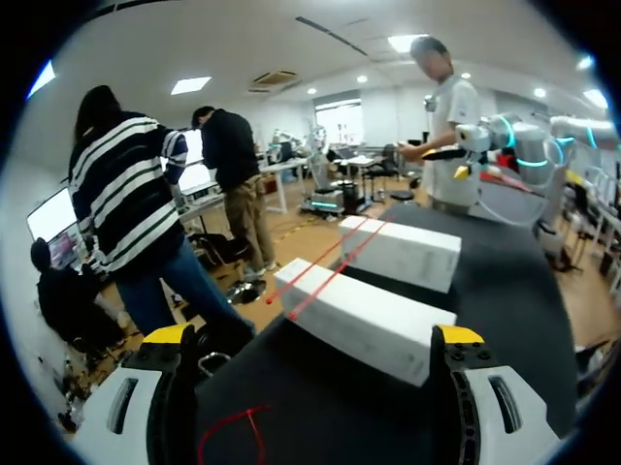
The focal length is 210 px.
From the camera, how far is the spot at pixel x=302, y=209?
317 cm
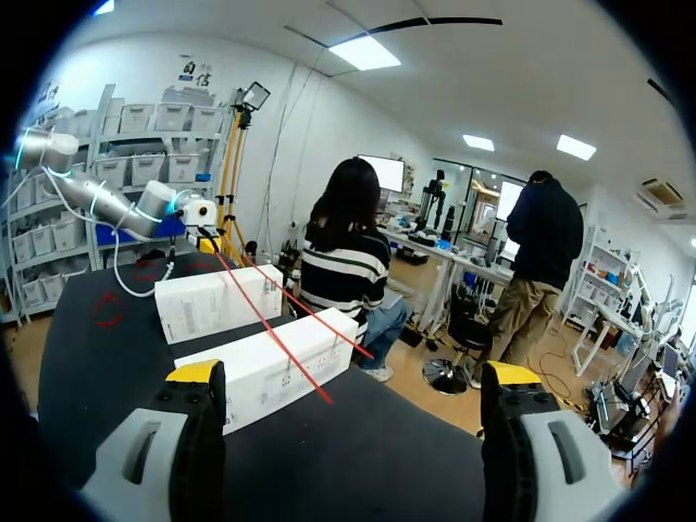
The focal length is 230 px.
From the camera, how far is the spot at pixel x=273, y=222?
276 cm
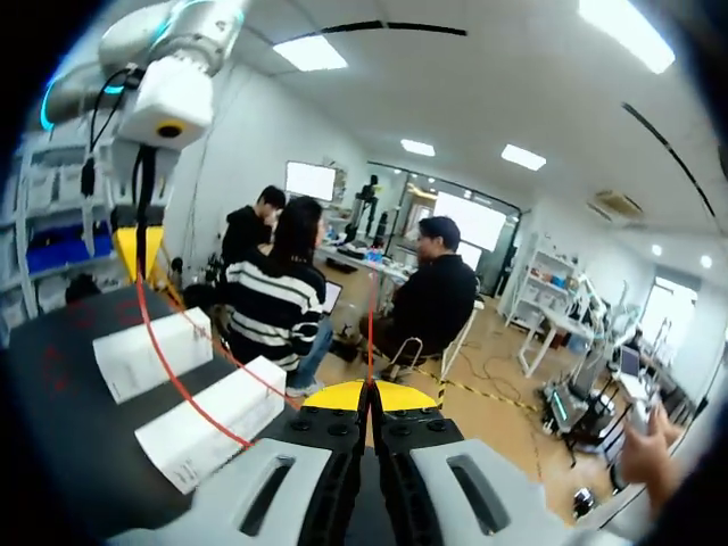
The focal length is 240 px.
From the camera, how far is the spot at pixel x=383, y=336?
138 cm
